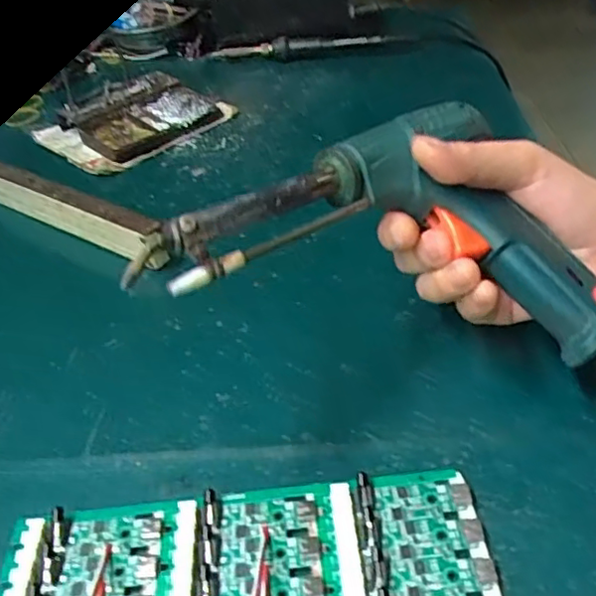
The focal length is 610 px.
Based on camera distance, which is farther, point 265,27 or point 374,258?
point 265,27

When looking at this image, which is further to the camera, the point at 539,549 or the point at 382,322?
the point at 382,322

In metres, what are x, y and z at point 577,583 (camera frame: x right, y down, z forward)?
(0.102, 0.104, 0.225)

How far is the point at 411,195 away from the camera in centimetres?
28.0

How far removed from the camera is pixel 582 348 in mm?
263

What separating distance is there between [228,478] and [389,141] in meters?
0.167

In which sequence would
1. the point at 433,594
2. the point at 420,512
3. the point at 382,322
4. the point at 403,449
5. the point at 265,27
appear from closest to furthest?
the point at 433,594, the point at 420,512, the point at 403,449, the point at 382,322, the point at 265,27

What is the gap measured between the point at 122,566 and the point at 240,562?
47 millimetres

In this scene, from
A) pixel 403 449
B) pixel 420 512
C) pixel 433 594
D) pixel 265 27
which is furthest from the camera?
pixel 265 27

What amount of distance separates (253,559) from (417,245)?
6.02 inches

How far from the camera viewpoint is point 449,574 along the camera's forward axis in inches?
8.98

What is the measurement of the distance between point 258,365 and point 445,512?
0.400ft

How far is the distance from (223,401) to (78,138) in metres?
0.339

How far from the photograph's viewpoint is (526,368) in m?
0.310

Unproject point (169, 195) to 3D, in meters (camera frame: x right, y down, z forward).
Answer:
(-0.097, -0.078, 0.463)

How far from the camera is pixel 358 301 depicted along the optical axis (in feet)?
1.167

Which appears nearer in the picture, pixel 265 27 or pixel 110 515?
pixel 110 515

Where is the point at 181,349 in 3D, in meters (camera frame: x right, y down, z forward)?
(-0.064, 0.028, 0.338)

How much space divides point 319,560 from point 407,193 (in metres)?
0.160

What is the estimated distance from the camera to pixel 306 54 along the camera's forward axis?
0.647 m

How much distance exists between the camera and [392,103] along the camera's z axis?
2.298ft

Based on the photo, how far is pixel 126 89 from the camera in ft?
1.865

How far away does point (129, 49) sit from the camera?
27.39 inches
